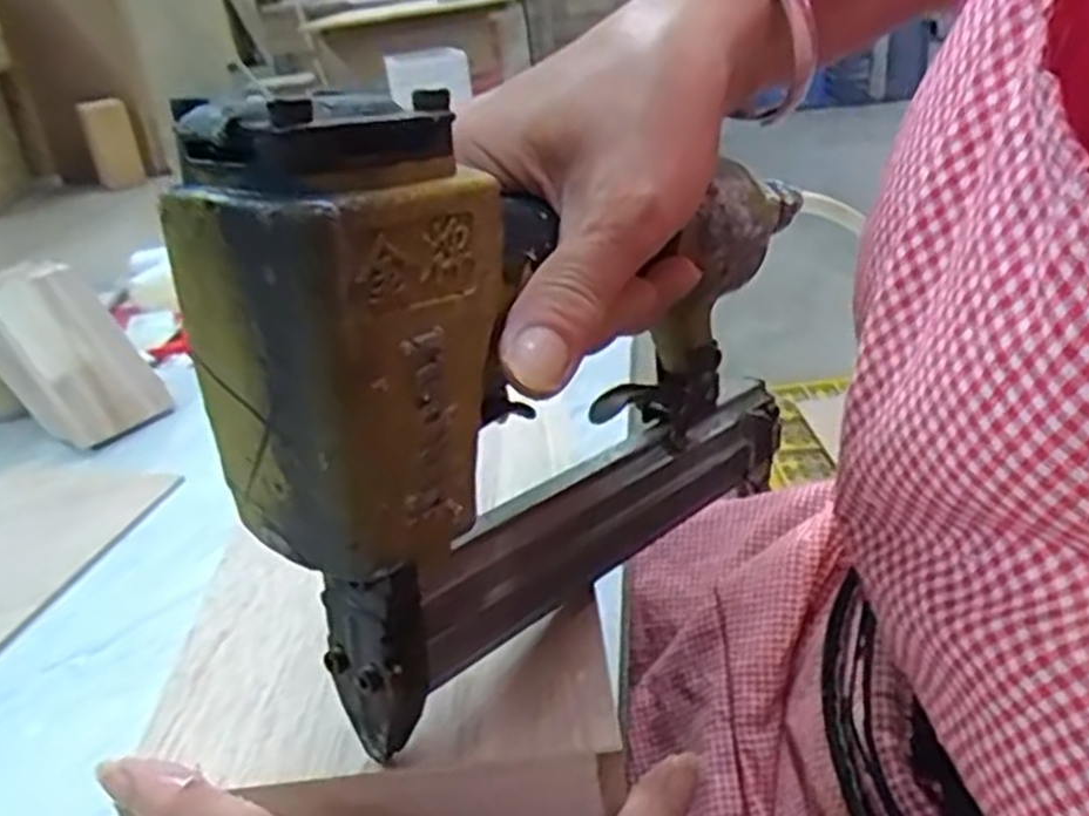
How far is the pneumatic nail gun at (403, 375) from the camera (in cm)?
27.3
